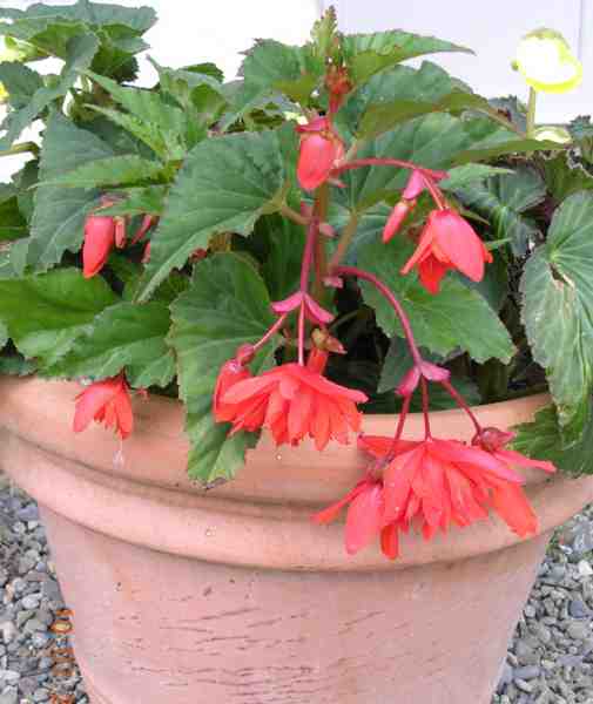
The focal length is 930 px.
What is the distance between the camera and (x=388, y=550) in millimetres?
567

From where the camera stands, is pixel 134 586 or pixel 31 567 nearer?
pixel 134 586

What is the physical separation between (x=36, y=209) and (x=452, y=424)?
1.20 feet

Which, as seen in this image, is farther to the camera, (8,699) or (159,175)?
(8,699)

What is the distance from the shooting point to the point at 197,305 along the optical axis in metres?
0.60

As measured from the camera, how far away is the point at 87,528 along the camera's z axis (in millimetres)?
750

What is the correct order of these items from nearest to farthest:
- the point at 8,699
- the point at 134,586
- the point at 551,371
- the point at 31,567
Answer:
1. the point at 551,371
2. the point at 134,586
3. the point at 8,699
4. the point at 31,567

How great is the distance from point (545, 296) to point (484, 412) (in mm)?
93

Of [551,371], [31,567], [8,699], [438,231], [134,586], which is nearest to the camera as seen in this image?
[438,231]

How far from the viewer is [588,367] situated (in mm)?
649

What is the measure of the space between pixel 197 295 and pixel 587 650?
814 millimetres

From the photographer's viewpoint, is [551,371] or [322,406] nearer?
[322,406]

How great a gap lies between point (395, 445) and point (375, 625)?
0.24 m

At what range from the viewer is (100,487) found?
0.71 meters

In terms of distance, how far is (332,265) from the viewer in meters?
0.62

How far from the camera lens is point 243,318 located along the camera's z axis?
2.03 feet

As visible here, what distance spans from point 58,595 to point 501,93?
169 cm

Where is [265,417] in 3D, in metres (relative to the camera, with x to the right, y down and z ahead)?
(-0.02, 0.04, 0.50)

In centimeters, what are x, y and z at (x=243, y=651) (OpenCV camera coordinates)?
(-4, 24, 75)

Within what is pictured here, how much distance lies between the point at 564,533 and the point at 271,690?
0.75 m

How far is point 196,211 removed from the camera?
1.81 feet

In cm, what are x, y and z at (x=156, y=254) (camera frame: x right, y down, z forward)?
(-8, -6, 54)

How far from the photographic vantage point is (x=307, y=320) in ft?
2.09
